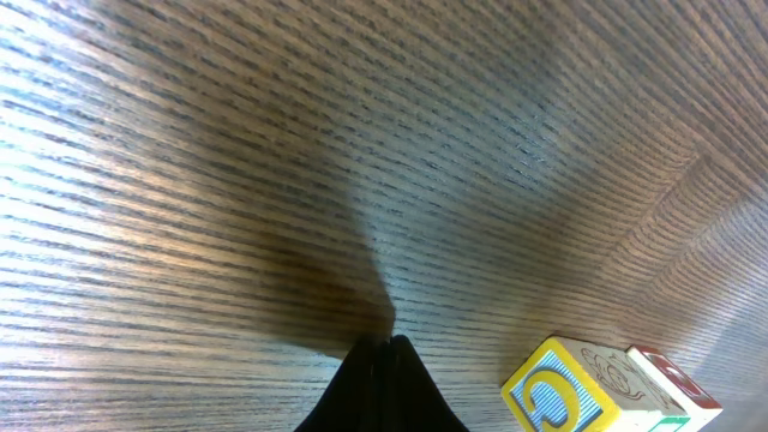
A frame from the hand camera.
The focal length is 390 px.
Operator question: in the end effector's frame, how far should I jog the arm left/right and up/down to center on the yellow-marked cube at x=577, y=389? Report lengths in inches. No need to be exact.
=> Right: 2 in and down: 1 in.
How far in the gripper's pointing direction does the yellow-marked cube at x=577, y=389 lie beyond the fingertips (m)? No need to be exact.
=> 0.01 m.
